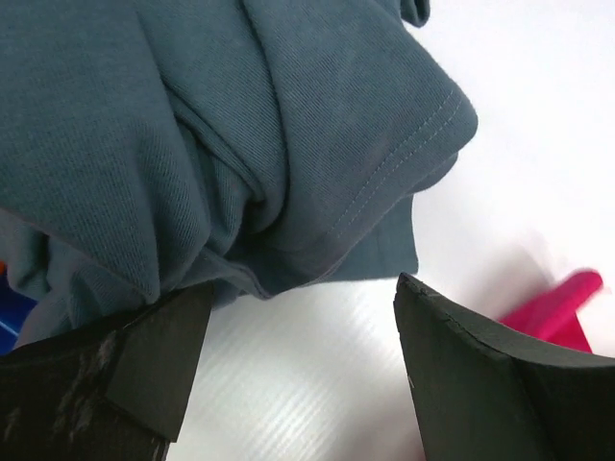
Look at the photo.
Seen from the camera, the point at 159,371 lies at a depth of eleven centimetres.
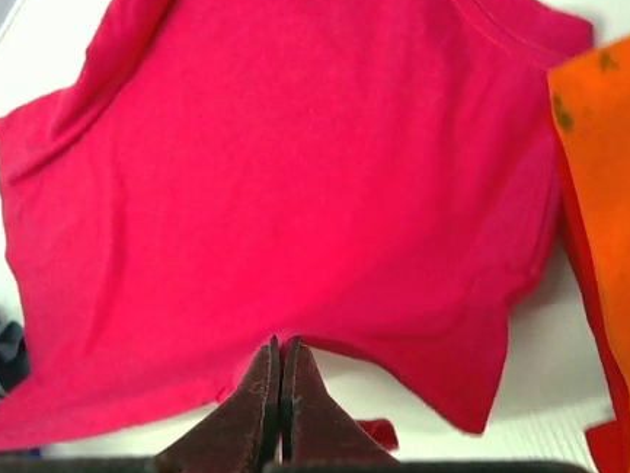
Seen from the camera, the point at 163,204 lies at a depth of forty-eight centimetres.
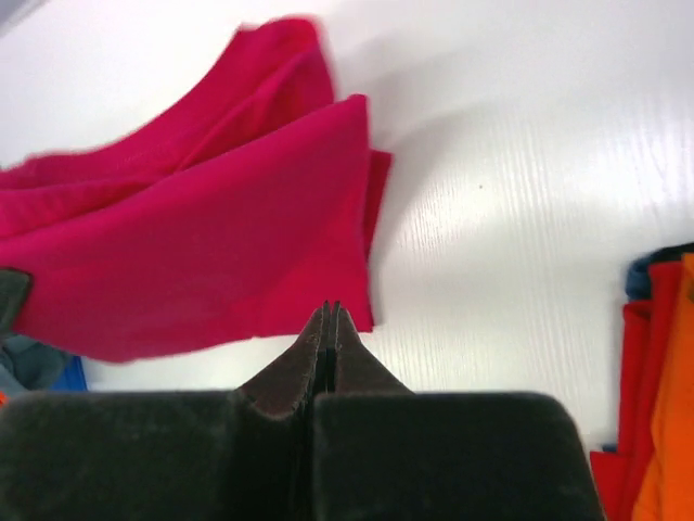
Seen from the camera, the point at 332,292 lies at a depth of thirty-six centimetres.
